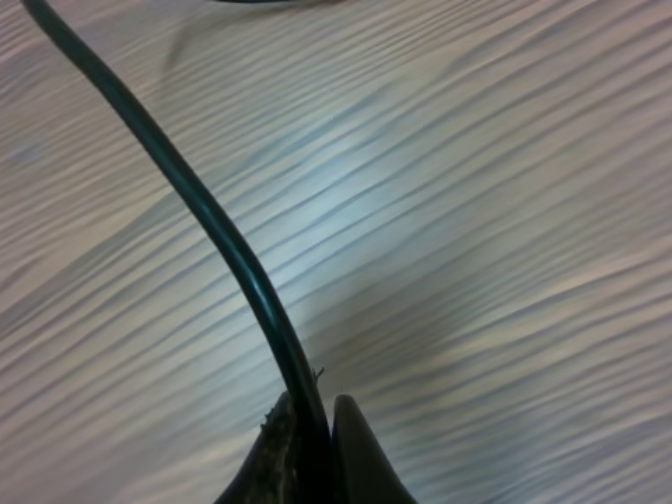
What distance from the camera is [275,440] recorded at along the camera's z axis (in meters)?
0.07

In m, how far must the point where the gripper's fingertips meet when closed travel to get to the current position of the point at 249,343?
0.12

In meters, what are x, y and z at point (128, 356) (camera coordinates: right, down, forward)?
(-0.100, 0.050, 0.216)

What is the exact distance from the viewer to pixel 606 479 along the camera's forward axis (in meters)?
0.20

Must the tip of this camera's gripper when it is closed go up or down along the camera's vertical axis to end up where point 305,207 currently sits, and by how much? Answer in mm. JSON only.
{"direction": "up", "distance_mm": 55}

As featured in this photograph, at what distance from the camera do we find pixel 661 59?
209 mm

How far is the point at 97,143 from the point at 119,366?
0.11 meters

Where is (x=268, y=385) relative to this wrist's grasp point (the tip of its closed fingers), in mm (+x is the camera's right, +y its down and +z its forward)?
(-30, 28, 116)

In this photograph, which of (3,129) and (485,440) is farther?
(3,129)

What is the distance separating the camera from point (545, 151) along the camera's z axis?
21.0 cm

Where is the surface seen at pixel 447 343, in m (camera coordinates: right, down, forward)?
(0.051, 0.042, 0.208)

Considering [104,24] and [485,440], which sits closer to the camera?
[485,440]

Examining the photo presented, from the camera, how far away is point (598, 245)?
0.678 ft

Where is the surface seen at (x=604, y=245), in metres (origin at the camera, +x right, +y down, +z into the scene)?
(0.121, -0.003, 0.206)

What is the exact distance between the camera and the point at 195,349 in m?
0.21

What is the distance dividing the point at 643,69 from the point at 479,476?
0.660ft

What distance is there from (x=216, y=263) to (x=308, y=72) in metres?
0.10

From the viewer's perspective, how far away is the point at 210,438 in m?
0.21

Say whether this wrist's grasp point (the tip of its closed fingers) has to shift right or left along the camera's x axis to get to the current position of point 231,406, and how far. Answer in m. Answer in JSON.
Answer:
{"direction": "left", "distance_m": 0.047}

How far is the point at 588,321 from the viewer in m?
0.20

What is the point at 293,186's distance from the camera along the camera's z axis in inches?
8.49

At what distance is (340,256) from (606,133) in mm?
135

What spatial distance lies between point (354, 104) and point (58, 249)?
162 millimetres

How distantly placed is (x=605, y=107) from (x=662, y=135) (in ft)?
0.09
